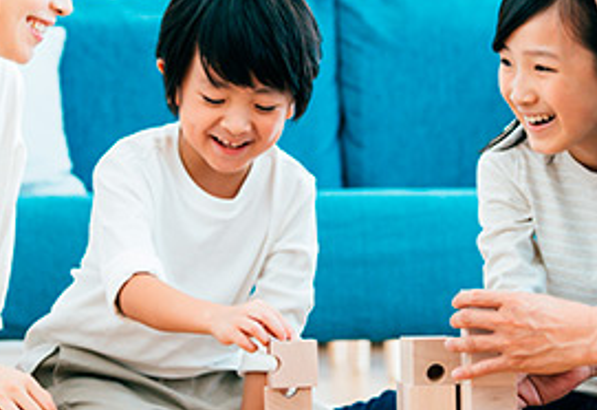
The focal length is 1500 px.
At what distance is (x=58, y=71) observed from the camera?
355 centimetres

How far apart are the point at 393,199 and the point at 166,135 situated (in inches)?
36.5

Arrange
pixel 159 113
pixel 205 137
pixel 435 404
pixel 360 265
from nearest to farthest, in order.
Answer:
1. pixel 435 404
2. pixel 205 137
3. pixel 360 265
4. pixel 159 113

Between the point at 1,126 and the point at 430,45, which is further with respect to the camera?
the point at 430,45

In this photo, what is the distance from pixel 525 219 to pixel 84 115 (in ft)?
5.56

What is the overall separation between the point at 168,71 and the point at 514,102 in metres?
0.50

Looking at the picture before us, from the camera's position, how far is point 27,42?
6.40 ft

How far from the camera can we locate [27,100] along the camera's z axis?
3420mm

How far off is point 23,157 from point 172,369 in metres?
0.37

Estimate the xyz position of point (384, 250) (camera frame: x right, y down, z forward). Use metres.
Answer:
(0.17, 0.09, 2.98)

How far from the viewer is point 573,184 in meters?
2.07

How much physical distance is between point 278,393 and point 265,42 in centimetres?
54

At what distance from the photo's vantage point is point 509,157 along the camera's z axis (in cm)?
210

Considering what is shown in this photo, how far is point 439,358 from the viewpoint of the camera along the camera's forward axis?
1.70 meters

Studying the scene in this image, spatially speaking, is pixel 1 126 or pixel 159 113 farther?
pixel 159 113

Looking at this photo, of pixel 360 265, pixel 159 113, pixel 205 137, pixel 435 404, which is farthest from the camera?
pixel 159 113

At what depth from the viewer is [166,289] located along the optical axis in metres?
1.89

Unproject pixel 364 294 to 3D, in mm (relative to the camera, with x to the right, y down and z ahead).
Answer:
(131, 176, 2982)

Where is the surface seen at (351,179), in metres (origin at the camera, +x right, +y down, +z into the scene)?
(0.13, -0.06, 3.71)

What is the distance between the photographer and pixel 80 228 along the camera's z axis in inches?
115

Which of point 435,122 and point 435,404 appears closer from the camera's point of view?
point 435,404

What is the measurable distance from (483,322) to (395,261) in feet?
4.47

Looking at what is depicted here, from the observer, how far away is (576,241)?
206 centimetres
